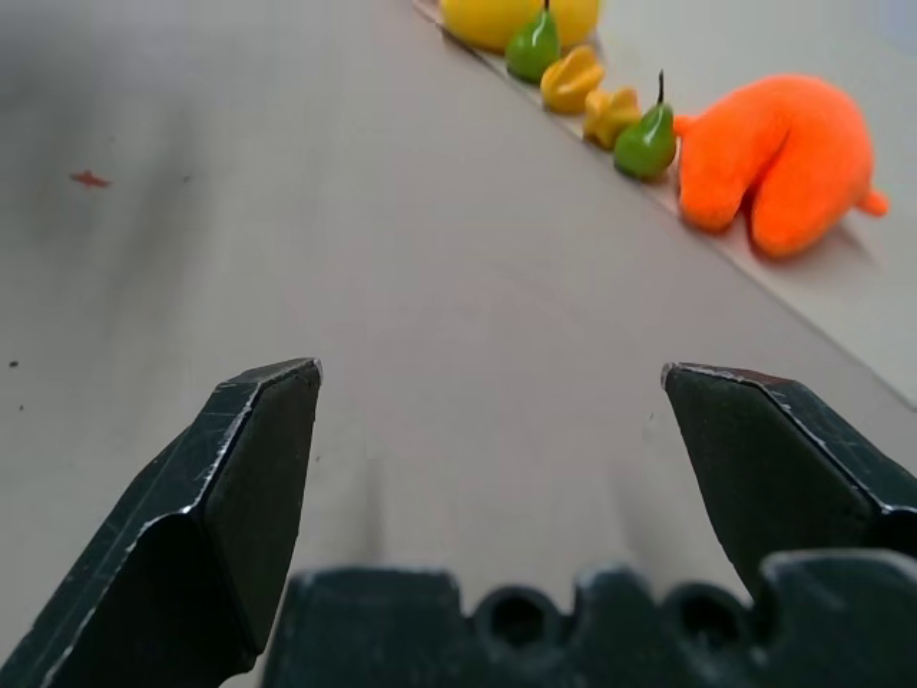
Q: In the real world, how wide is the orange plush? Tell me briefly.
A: Maybe 9.4 centimeters.
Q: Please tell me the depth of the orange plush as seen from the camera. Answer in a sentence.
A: The orange plush sits about 26.4 centimeters away.
